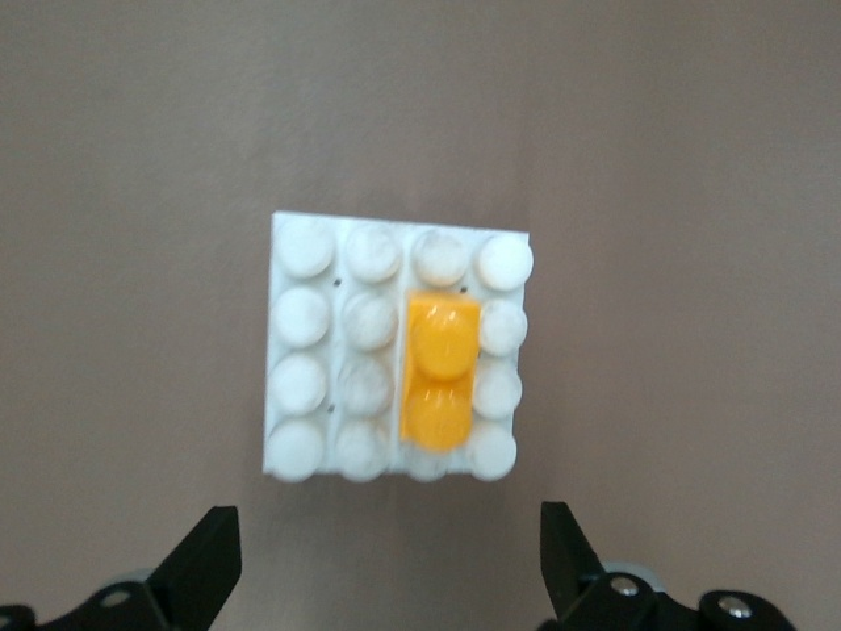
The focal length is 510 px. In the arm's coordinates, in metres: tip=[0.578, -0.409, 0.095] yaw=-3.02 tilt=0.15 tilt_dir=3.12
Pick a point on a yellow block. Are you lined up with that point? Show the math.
Yellow block: at (440, 371)
Going straight down, the gripper lands at: (376, 429)
Error right in the image ≈ 0.025 m
Error up in the image ≈ 0.036 m
Image right, in the arm's axes = (cos(yaw), sin(yaw)) = (cos(-3.02), sin(-3.02)) = (-0.993, -0.121)
Image up, in the arm's axes = (-sin(yaw), cos(yaw)) = (0.121, -0.993)
Move = error right × image right + error up × image up = 0.025 × (-0.993, -0.121) + 0.036 × (0.121, -0.993) = (-0.020, -0.039) m
Target = tip + move = (0.578, -0.409) + (-0.020, -0.039) = (0.558, -0.448) m
Length of the move = √((-0.020)² + (-0.039)²) = 0.044 m
Lined up (within 0.02 m)? 0.044 ≥ 0.02, so no
